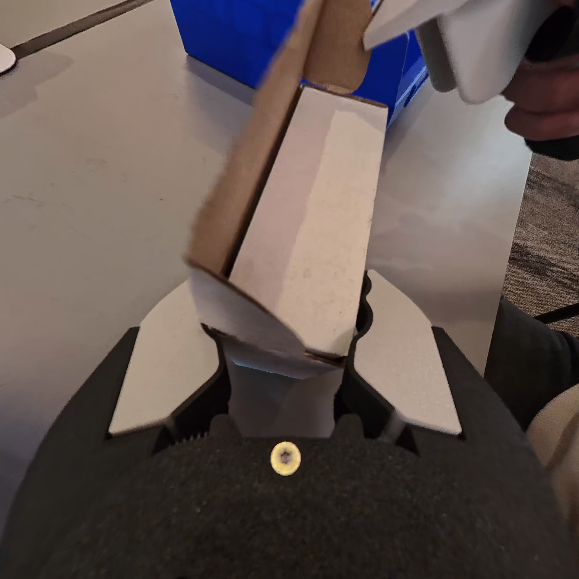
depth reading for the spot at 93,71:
286 mm
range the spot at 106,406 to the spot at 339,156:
131 mm
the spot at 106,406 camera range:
62 mm
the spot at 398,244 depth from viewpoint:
236 mm
